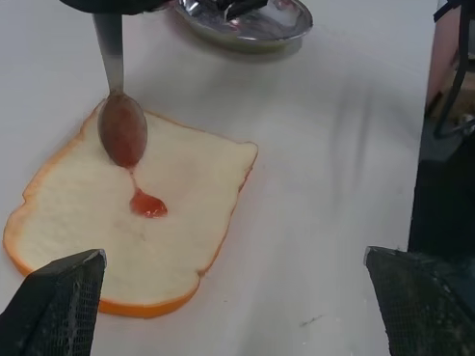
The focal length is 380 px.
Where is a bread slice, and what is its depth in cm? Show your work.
Pixel: (139, 220)
Opposite edges: (38, 171), (220, 244)
Size in the image = √((220 − 38)² + (244 − 171)²) = 196 px
Real size ≈ 12.0 cm
Distance = focal length × real size ÷ size in the image = 380 × 12.0 ÷ 196 = 23.3 cm
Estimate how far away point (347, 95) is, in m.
0.371
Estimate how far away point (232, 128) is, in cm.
31.0
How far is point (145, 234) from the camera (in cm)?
21.5
